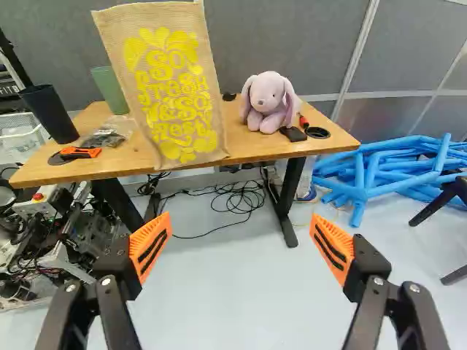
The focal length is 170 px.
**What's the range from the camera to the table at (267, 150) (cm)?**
55.4cm

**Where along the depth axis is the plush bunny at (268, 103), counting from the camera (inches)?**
22.1in

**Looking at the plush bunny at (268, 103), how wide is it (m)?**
0.191m

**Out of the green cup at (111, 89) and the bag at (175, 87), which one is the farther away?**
the green cup

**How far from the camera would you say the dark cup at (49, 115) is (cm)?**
51.0cm

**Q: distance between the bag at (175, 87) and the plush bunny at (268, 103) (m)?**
0.299m

